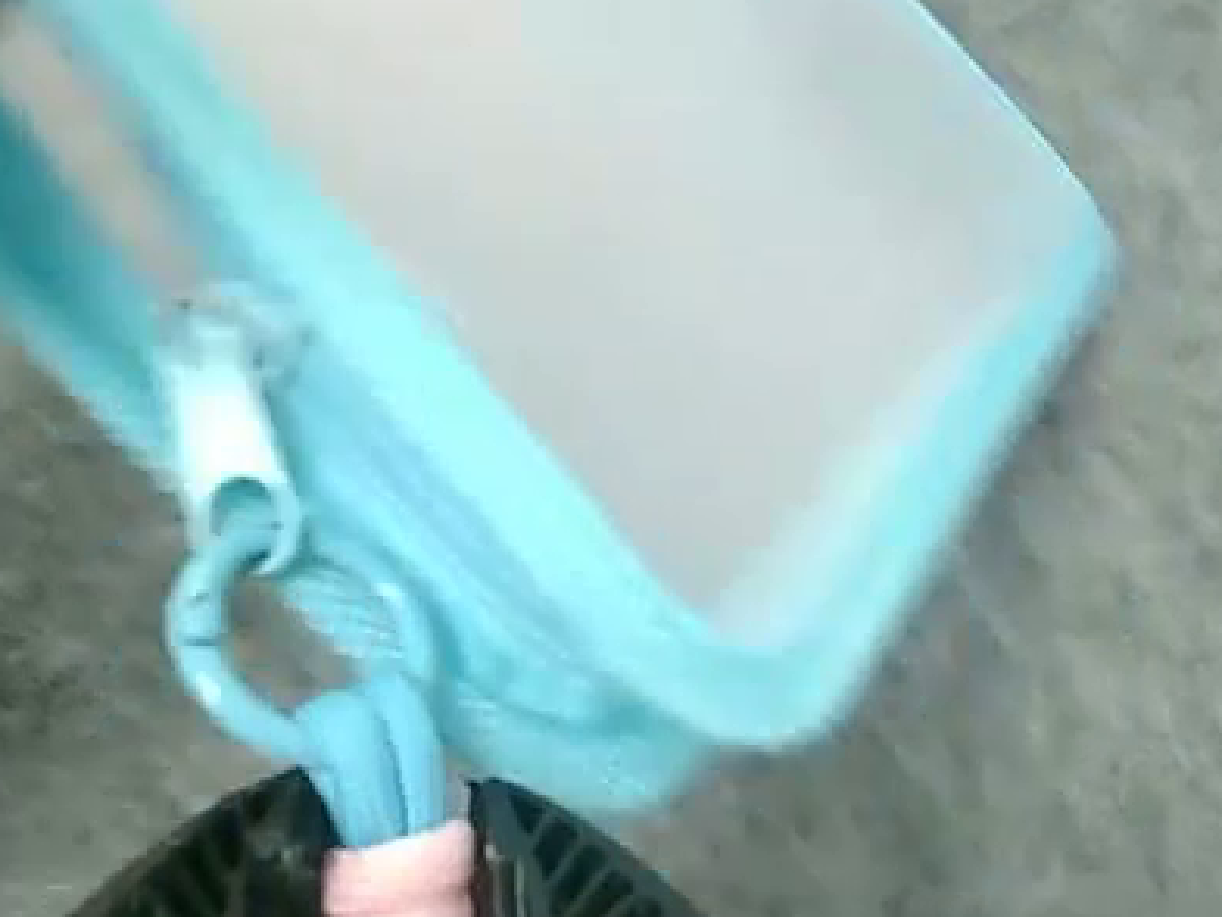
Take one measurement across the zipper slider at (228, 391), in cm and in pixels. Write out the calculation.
Physical span ≈ 2.2 cm
Edge pixels: (225, 288), (233, 519)
Span in pixels = √((233 - 225)² + (519 - 288)²) = 231 px
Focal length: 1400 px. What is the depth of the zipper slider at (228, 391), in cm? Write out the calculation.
Depth = focal length · physical span / span in pixels = 1400 · 2.2 / 231 = 13.3 cm
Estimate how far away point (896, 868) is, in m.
0.25
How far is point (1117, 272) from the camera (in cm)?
28.5
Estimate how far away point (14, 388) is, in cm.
23.9
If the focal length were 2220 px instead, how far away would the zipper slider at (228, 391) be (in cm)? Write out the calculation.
Depth = focal length · physical span / span in pixels = 2220 · 2.2 / 231 = 21.1 cm
